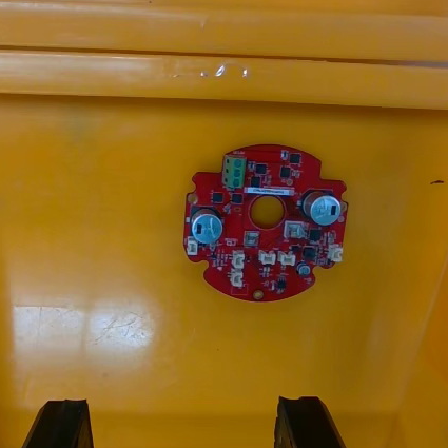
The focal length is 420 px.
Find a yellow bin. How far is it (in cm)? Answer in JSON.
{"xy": [82, 77], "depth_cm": 15.0}
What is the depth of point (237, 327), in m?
0.271
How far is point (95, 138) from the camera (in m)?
0.223
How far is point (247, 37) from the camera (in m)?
0.145
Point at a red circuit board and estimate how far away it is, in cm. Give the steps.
Location: (246, 260)
Edges: (186, 218), (343, 227)
Apparent span = √((343 - 186)² + (227 - 218)²) = 157 px
Physical span ≈ 9.0 cm
Distance = focal length × physical span / apparent span = 420 × 9.0 / 157 = 24.1 cm
